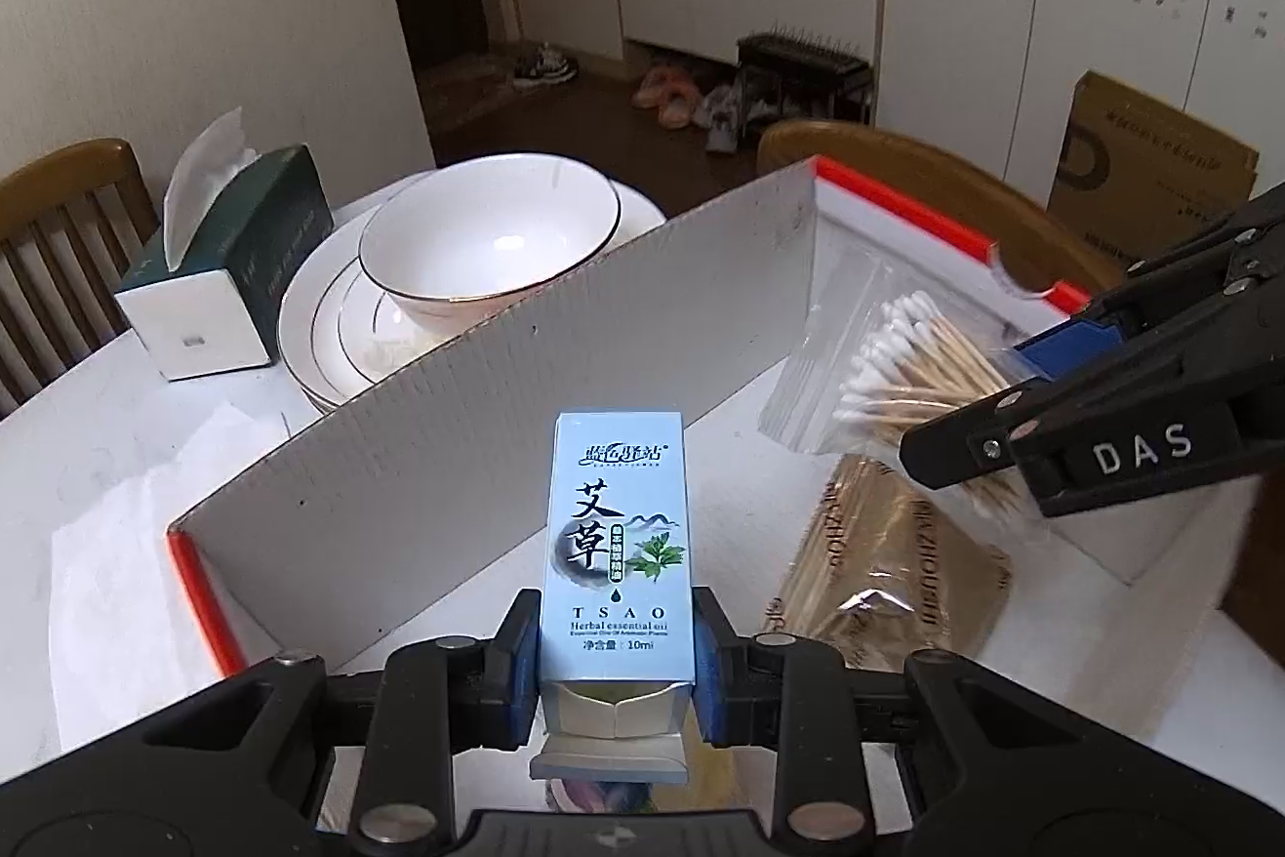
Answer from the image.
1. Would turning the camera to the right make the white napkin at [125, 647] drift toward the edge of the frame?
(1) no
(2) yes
(2)
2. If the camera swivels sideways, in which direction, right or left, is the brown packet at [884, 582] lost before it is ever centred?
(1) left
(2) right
(1)
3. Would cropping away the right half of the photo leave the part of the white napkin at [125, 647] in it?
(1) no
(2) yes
(2)
